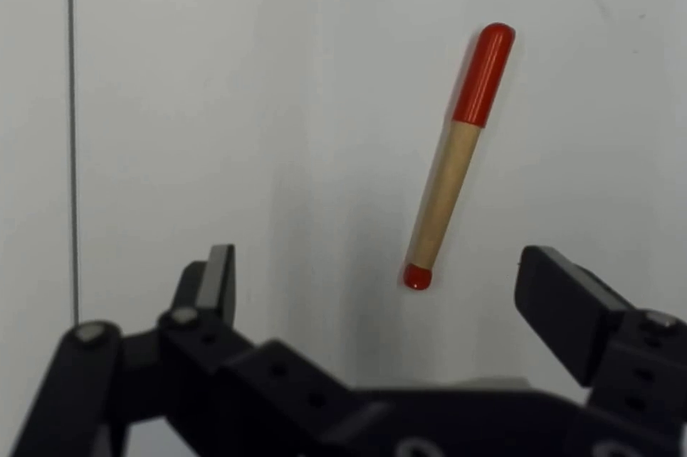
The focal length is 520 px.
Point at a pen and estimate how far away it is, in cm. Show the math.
Position in the image: (452, 165)
Endpoints: (410, 287), (498, 24)
Size in pixels = √((498 − 410)² + (287 − 24)²) = 277 px
Actual size ≈ 13.2 cm
Depth = focal length × actual size ÷ size in pixels = 520 × 13.2 ÷ 277 = 24.8 cm
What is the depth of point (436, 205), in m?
0.26
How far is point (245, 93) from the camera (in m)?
0.27
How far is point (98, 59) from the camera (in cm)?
27.1
